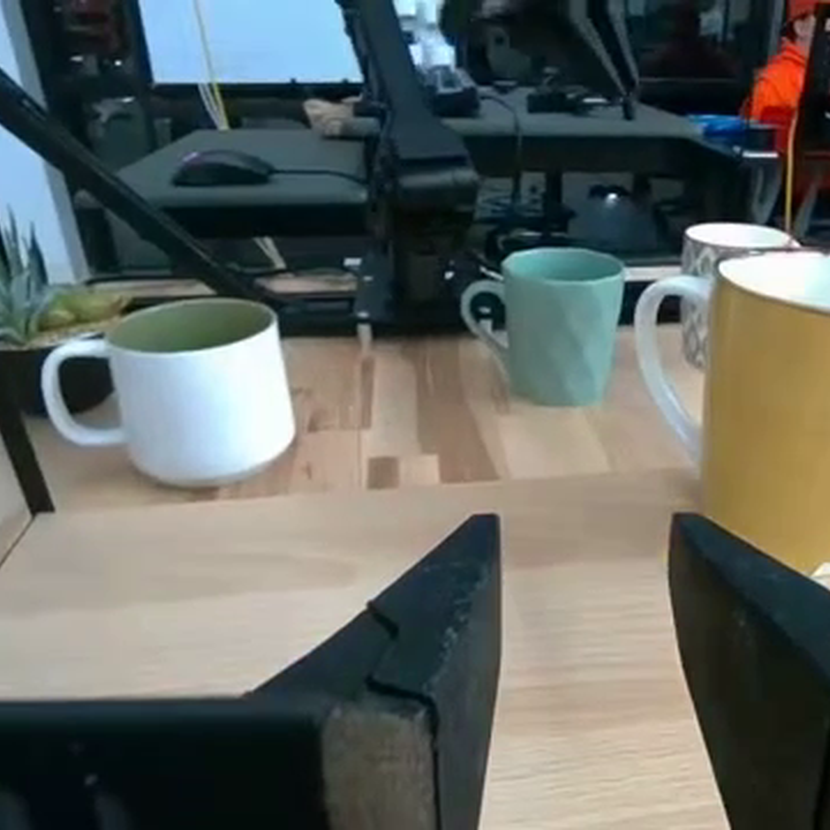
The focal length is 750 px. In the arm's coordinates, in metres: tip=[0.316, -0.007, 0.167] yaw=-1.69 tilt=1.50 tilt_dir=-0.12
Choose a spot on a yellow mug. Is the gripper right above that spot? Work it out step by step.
Yellow mug: pixel (821, 404)
Where the gripper would land: below the image
Offset right in the image ≈ 0.096 m
Offset up in the image ≈ 0.156 m
Image right, in the arm's axes = (cos(yaw), sin(yaw)) = (cos(-1.69), sin(-1.69)) = (-0.119, -0.993)
Image up, in the arm's axes = (-sin(yaw), cos(yaw)) = (0.993, -0.119)
Move = offset right * image right + offset up * image up = 0.096 * (-0.119, -0.993) + 0.156 * (0.993, -0.119) = (0.143, -0.114) m
Goal = tip + move = (0.316, -0.007) + (0.143, -0.114) = (0.459, -0.121) m
Length of the move = sqrt(0.143^2 + (-0.114)^2) = 0.183 m
Lined up (within 0.02 m)? 0.183 >= 0.02, so no
